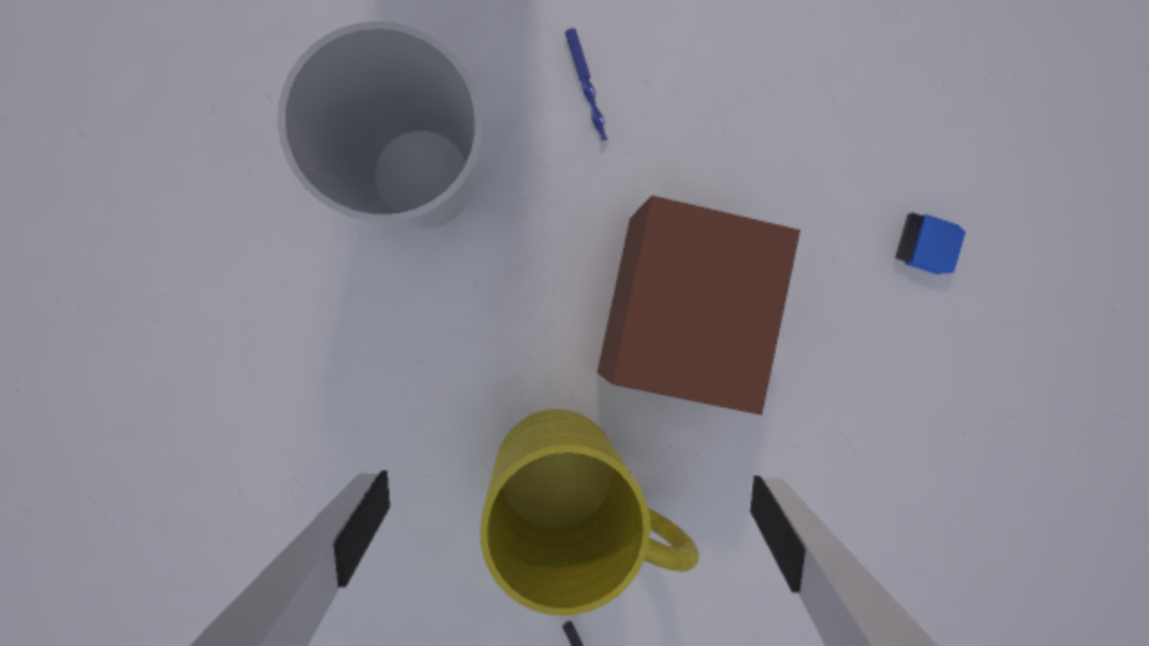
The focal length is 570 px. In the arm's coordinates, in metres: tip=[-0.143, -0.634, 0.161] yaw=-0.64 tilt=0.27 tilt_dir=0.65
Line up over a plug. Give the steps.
Plug: at (930, 243)
Where the gripper would land: (547, 390)
Error right in the image: about 0.224 m
Error up in the image: about 0.088 m
Image right, in the arm's axes = (cos(yaw), sin(yaw)) = (cos(-0.64), sin(-0.64)) = (0.802, -0.597)
Image up, in the arm's axes = (-sin(yaw), cos(yaw)) = (0.597, 0.802)
Move = error right * image right + error up * image up = 0.224 * (0.802, -0.597) + 0.088 * (0.597, 0.802) = (0.232, -0.063) m
New position = tip + move = (-0.143, -0.634) + (0.232, -0.063) = (0.089, -0.697) m
Distance to move = sqrt(0.232^2 + (-0.063)^2) = 0.240 m
Lined up before moving (within 0.02 m)? 0.240 >= 0.02, so no
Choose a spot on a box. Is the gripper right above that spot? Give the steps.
Box: at (699, 304)
Where the gripper would land: (547, 390)
Error right in the image: about 0.069 m
Error up in the image: about 0.049 m
Image right, in the arm's axes = (cos(yaw), sin(yaw)) = (cos(-0.64), sin(-0.64)) = (0.802, -0.597)
Image up, in the arm's axes = (-sin(yaw), cos(yaw)) = (0.597, 0.802)
Move = error right * image right + error up * image up = 0.069 * (0.802, -0.597) + 0.049 * (0.597, 0.802) = (0.085, -0.002) m
New position = tip + move = (-0.143, -0.634) + (0.085, -0.002) = (-0.058, -0.636) m
Distance to move = sqrt(0.085^2 + (-0.002)^2) = 0.085 m
Lined up (within 0.02 m)? 0.085 >= 0.02, so no
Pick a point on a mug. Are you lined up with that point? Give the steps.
Mug: at (570, 519)
Where the gripper would land: (547, 390)
Error right in the image: about 0.014 m
Error up in the image: about -0.072 m
Image right, in the arm's axes = (cos(yaw), sin(yaw)) = (cos(-0.64), sin(-0.64)) = (0.802, -0.597)
Image up, in the arm's axes = (-sin(yaw), cos(yaw)) = (0.597, 0.802)
Move = error right * image right + error up * image up = 0.014 * (0.802, -0.597) + (-0.072) * (0.597, 0.802) = (-0.032, -0.066) m
New position = tip + move = (-0.143, -0.634) + (-0.032, -0.066) = (-0.175, -0.700) m
Distance to move = sqrt((-0.032)^2 + (-0.066)^2) = 0.073 m
Lined up (within 0.02 m)? 0.073 >= 0.02, so no
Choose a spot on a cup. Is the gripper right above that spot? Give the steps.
Cup: at (383, 124)
Where the gripper would land: (547, 390)
Error right in the image: about -0.087 m
Error up in the image: about 0.142 m
Image right, in the arm's axes = (cos(yaw), sin(yaw)) = (cos(-0.64), sin(-0.64)) = (0.802, -0.597)
Image up, in the arm's axes = (-sin(yaw), cos(yaw)) = (0.597, 0.802)
Move = error right * image right + error up * image up = -0.087 * (0.802, -0.597) + 0.142 * (0.597, 0.802) = (0.015, 0.166) m
New position = tip + move = (-0.143, -0.634) + (0.015, 0.166) = (-0.128, -0.468) m
Distance to move = sqrt(0.015^2 + 0.166^2) = 0.167 m
Lined up (within 0.02 m)? 0.167 >= 0.02, so no
